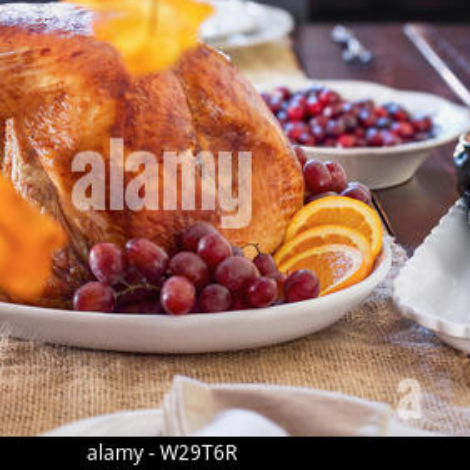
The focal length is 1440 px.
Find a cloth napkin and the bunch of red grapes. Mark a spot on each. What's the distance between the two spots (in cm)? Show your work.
Cloth napkin: at (275, 412), depth ≈ 86.7 cm
Bunch of red grapes: at (187, 277), depth ≈ 97.2 cm
Offset in the image plane ≈ 9.1 cm
Depth offset = 97.2 - 86.7 = 10.5 cm
Straight-line distance = sqrt(offset in the image plane^2 + depth offset^2) = sqrt(9.1^2 + 10.5^2) = 13.9 cm
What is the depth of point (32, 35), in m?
1.064
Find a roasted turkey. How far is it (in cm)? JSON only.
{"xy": [92, 104], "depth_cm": 103.4}
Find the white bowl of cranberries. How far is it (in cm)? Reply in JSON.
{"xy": [365, 125], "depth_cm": 150.0}
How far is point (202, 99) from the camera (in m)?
1.065
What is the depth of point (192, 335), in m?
0.973
